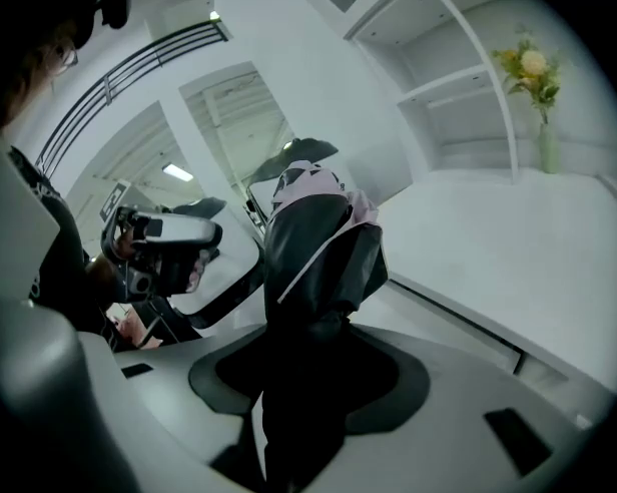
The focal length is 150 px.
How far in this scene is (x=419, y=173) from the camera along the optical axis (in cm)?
40.5

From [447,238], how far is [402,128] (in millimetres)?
394

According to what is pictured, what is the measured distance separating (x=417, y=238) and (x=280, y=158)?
2.235ft

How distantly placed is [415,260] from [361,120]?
89.8 centimetres

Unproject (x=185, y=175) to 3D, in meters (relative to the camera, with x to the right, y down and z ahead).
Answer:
(-2.535, -1.471, 2.447)

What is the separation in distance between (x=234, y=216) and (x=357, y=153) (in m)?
0.846

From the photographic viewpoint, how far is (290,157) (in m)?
0.653

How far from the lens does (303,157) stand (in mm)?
664

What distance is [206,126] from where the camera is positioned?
6.025 ft

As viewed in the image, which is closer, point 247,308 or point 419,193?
point 419,193

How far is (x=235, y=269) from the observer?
0.666 meters

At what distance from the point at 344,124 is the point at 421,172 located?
27.12 inches

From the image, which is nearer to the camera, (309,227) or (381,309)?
(309,227)

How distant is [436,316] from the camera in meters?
0.212

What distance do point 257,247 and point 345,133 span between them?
907 millimetres

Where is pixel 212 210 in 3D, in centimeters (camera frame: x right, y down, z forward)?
(-44.1, -16.5, 61.9)

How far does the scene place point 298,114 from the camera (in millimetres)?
1085

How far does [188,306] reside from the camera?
541mm

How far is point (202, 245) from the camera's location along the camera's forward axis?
0.433 ft

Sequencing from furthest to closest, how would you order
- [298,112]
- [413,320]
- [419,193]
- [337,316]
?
[298,112] > [419,193] > [413,320] > [337,316]

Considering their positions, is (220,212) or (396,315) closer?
(396,315)

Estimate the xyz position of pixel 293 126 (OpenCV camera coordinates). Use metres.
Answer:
(-0.138, -1.175, 1.254)

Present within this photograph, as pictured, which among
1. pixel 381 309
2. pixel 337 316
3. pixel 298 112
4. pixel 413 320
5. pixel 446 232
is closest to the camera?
pixel 337 316
